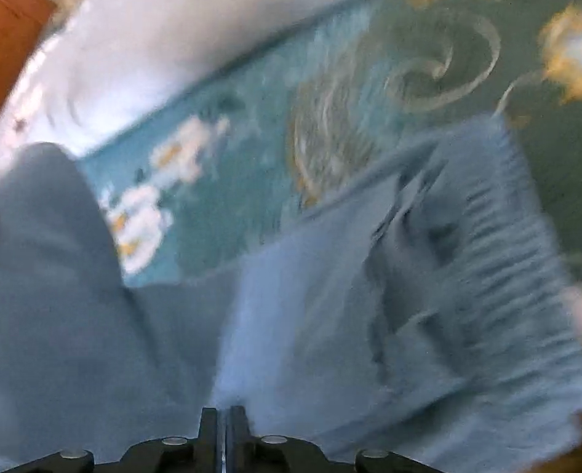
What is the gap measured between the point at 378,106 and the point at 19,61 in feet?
4.56

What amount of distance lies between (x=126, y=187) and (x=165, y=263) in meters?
0.13

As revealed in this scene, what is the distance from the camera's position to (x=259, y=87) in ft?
1.13

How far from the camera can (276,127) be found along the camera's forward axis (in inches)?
12.19

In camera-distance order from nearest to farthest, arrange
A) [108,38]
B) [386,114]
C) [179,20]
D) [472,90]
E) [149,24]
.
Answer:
[472,90] < [386,114] < [179,20] < [149,24] < [108,38]

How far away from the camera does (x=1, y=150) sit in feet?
1.94

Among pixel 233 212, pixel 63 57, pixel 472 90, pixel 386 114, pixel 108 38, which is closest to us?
pixel 472 90

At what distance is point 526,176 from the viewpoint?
0.613ft

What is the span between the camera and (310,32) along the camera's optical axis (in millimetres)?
340

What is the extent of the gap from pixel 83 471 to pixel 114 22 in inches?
25.27

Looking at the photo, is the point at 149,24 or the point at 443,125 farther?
the point at 149,24

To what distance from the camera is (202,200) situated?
0.32 m

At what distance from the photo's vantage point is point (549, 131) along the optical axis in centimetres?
18.9

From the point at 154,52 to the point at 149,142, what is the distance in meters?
0.09

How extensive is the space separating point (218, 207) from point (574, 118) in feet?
0.74

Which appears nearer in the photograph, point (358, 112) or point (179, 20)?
point (358, 112)

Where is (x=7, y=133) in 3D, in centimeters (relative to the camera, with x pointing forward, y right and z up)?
(62.3, -44.0, 18.3)

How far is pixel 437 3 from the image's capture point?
0.895ft

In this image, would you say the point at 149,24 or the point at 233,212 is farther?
the point at 149,24

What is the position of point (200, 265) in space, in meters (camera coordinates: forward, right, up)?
(0.292, -0.058, -0.018)

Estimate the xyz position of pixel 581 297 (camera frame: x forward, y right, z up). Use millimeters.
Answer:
(150, 112, -18)

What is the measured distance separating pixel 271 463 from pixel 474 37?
10.06 inches

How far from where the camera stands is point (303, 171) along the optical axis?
27.3cm
